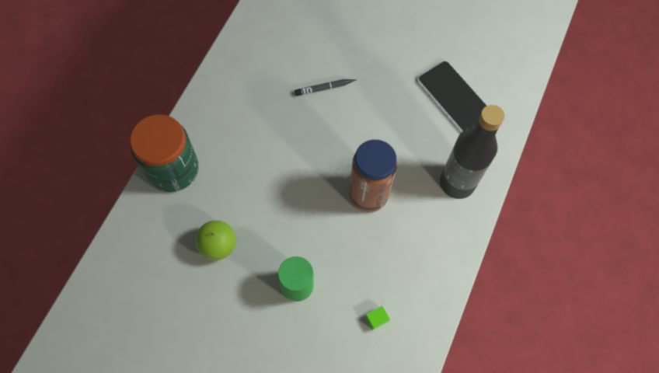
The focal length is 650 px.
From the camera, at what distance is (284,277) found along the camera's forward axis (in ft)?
3.05

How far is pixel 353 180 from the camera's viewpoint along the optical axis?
97.0 centimetres

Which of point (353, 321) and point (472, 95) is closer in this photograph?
point (353, 321)

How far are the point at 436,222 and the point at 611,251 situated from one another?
3.478 ft

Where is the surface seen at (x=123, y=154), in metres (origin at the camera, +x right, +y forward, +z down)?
(-0.621, 1.965, -0.097)

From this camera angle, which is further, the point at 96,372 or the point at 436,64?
the point at 436,64

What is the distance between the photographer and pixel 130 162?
1.96 m

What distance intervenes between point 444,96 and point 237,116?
0.36m

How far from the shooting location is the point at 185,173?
3.325ft

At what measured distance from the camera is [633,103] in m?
2.06

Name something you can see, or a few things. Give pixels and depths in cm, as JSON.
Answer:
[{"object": "bottle", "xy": [472, 155], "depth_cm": 92.2}, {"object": "jar", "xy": [164, 153], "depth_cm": 95.3}, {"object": "block", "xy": [378, 318], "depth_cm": 96.5}]

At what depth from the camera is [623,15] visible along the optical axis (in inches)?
86.27

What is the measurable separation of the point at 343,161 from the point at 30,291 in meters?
1.16

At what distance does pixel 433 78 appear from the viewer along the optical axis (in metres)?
1.14

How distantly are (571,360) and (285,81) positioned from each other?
1.16 meters

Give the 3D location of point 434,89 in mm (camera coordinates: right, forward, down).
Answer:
(182, 1127, -167)

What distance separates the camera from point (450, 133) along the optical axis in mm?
1105

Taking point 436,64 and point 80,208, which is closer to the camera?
point 436,64
